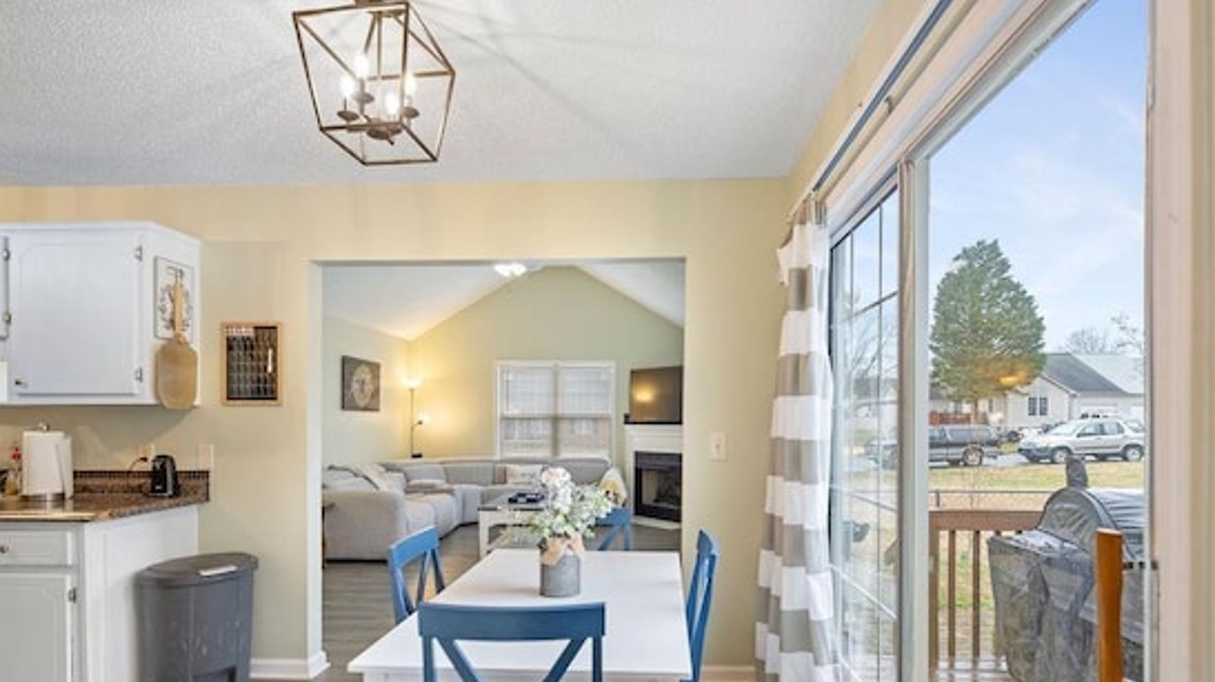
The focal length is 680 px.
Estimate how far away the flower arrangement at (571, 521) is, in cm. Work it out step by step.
Edges: (592, 486), (550, 564)
Real span ≈ 26.7 cm
Span in pixels = √((592 - 550)² + (564 - 486)²) = 89 px
Depth = focal length · real span / span in pixels = 680 · 26.7 / 89 = 204.0 cm
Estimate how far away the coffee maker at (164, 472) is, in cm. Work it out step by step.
Edges: (164, 453), (164, 497)
Real span ≈ 21.3 cm
Span in pixels = 497 - 453 = 44 px
Depth = focal length · real span / span in pixels = 680 · 21.3 / 44 = 329.2 cm
